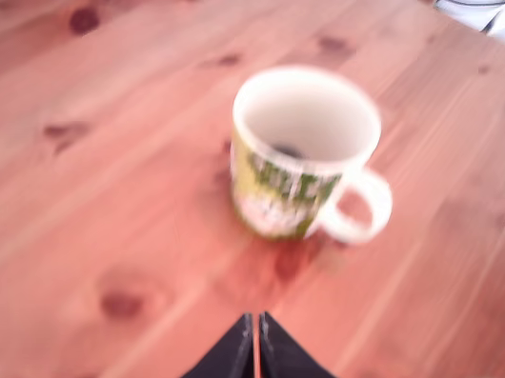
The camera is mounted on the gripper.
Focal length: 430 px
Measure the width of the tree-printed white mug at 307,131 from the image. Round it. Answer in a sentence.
The tree-printed white mug at 307,131 has a width of 0.08 meters.

